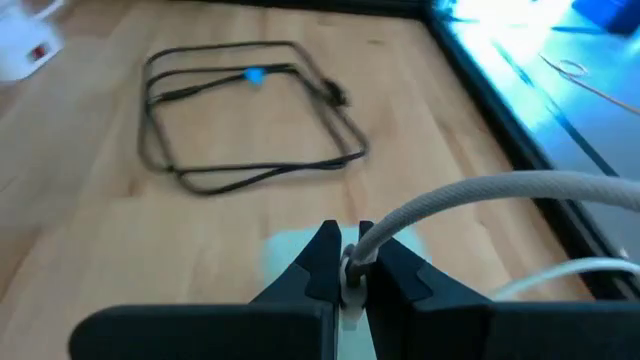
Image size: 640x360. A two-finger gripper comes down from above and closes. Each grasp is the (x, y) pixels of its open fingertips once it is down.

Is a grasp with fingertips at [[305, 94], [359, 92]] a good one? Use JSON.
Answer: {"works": true}

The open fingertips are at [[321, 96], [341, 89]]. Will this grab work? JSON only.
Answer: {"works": true}

